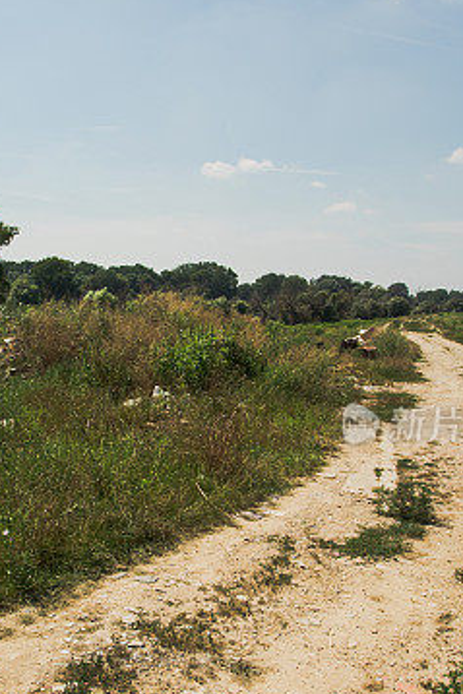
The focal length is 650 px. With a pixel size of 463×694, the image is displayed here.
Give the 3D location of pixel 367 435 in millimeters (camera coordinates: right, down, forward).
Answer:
(2368, 1668, 12098)

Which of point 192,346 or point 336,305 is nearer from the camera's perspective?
point 192,346

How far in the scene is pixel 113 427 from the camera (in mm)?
8849

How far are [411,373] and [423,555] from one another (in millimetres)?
14269

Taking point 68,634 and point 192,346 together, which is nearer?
point 68,634

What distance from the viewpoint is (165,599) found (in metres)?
5.01

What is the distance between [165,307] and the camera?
15.2 metres

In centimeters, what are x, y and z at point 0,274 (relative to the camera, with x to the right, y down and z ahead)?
(-1429, -437, 3878)

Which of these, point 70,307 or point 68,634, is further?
point 70,307

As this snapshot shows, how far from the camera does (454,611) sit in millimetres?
5242

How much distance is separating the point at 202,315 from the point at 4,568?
10339mm

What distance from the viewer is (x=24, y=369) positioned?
11.4 metres

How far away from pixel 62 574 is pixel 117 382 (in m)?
6.15

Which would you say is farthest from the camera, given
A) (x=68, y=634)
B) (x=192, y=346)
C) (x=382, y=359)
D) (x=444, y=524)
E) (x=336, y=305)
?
(x=336, y=305)

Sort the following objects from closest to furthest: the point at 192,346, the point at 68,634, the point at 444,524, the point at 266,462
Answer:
the point at 68,634 → the point at 444,524 → the point at 266,462 → the point at 192,346

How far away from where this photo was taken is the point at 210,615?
15.9 ft

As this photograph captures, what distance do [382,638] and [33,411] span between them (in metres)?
5.69

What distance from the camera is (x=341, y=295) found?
60.8 m

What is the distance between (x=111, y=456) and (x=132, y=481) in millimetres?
539

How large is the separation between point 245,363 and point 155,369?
2.01 meters

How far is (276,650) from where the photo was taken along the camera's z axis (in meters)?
4.48

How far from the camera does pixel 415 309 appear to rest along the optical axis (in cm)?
6801

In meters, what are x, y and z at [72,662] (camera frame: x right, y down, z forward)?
(-1.06, 2.12, 4.00)
